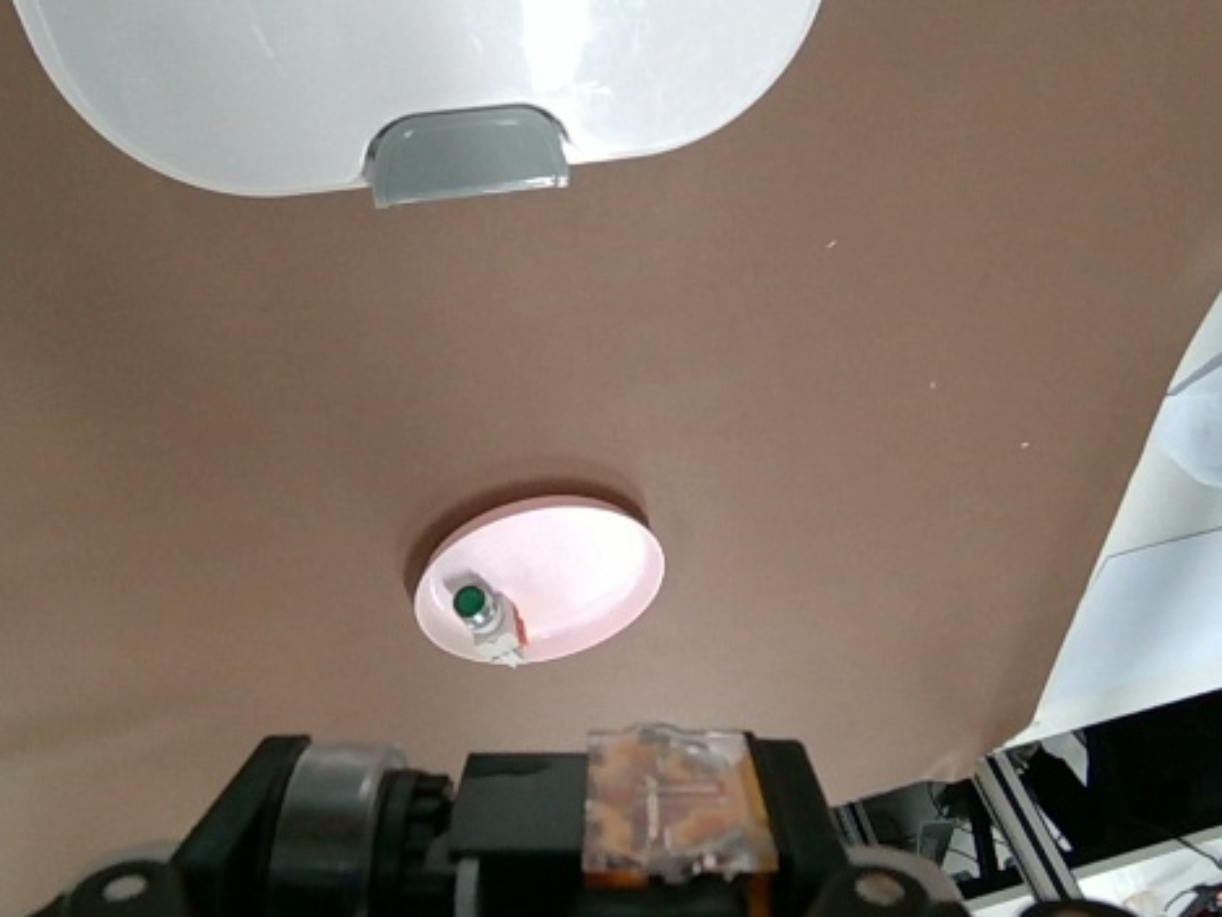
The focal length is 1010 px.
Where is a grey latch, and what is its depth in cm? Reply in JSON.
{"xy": [449, 155], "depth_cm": 31.9}
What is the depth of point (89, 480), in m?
0.586
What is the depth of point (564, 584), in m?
0.757
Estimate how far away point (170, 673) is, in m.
0.733
